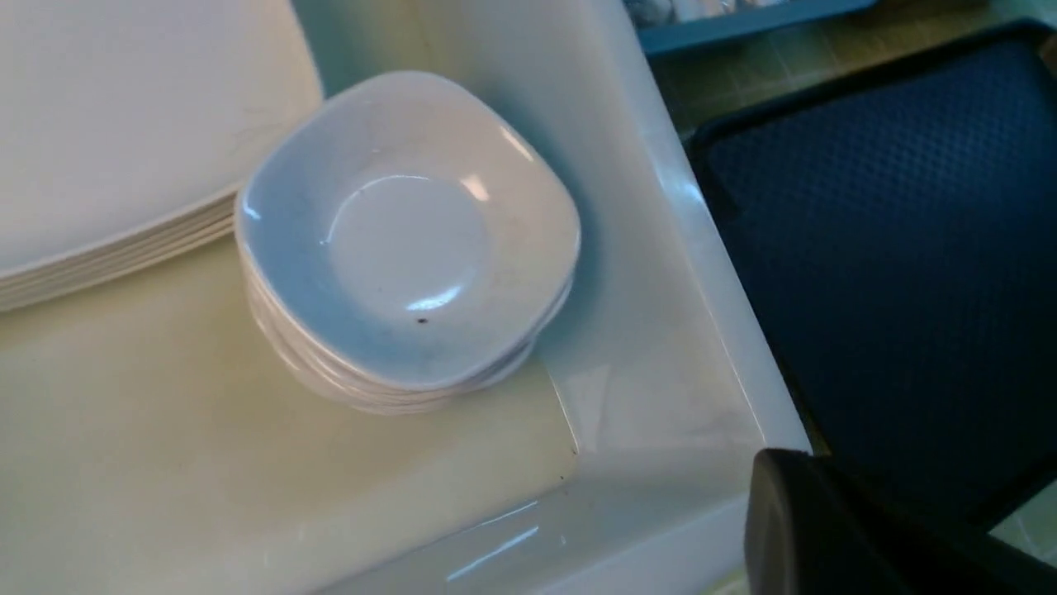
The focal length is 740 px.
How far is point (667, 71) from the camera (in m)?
0.493
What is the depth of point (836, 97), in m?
0.530
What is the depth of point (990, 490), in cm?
47.3
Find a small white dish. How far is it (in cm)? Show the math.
Location: (409, 221)
Opposite edges: (304, 124), (518, 347)
Size in the image = √((518 - 304)² + (347 - 124)²) = 309 px
Actual size ≈ 12.6 cm
Depth = focal length × actual size / size in the image = 740 × 12.6 / 309 = 30.2 cm
